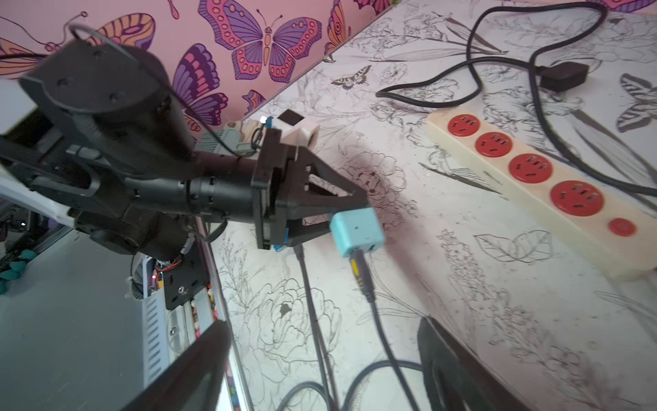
The camera sees the black plug at 564,76 at a depth of 27.7 centimetres.
Centering the tool tip on the cream power strip calls for a sideways translation of 23.7 centimetres to the right.
The cream power strip lies ahead of the gripper tips, along the gripper axis, by 11.5 centimetres.
The lateral and vertical move bringing the gripper in line with the black plug at 564,76 is 28.9 centimetres to the right and 9.0 centimetres up.
